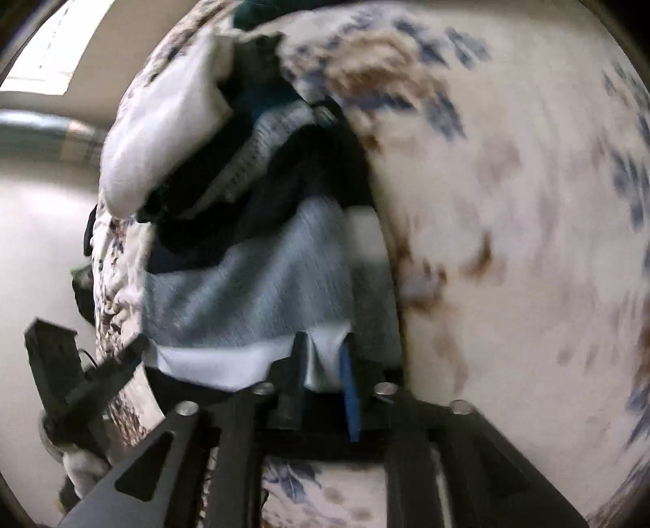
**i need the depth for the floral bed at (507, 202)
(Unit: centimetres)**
14.2

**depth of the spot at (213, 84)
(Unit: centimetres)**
20.2

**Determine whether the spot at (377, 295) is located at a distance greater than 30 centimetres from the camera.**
no

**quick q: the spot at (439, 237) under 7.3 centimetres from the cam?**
no

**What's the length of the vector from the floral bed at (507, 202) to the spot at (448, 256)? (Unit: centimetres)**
6.4

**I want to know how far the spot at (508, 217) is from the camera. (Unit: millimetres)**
142

